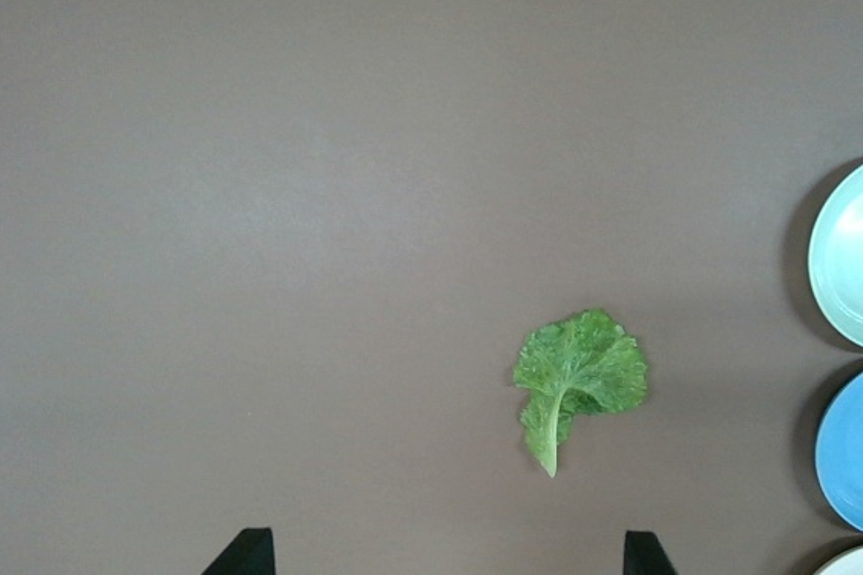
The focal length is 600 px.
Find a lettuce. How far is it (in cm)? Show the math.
Location: (581, 377)
Edge pixels: (520, 422), (627, 333)
Span in the image = sqrt((627 - 520)^2 + (422 - 333)^2) = 139 px
True span ≈ 14.5 cm
Depth = focal length * true span / span in the image = 600 * 14.5 / 139 = 62.6 cm
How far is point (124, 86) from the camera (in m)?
0.58
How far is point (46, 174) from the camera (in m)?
0.60
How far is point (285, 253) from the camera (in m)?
0.61
